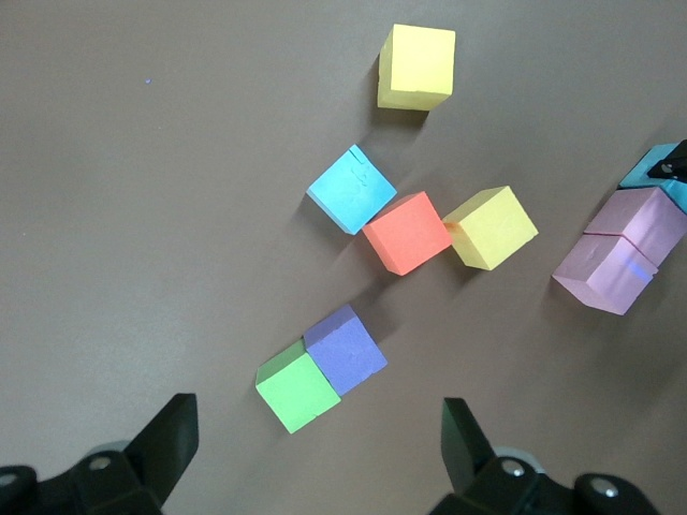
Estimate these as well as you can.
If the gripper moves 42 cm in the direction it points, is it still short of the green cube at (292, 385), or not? Nope.
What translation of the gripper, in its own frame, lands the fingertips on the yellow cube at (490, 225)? Right 15.1 cm, up 7.6 cm, forward 25.4 cm.
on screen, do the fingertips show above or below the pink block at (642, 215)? Below.
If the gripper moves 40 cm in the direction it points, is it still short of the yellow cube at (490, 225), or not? Nope.
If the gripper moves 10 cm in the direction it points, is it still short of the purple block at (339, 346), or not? Yep.
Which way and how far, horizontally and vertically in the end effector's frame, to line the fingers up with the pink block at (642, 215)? Right 32.1 cm, up 8.8 cm.
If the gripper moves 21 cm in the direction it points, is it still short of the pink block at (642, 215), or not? Yep.
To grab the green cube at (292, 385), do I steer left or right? Left.
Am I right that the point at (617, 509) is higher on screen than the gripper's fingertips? Nope.
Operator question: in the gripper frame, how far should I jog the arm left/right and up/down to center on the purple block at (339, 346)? Right 0.3 cm, down 3.9 cm.
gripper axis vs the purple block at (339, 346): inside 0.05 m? Yep.
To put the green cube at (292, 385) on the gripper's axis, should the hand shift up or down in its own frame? Down.
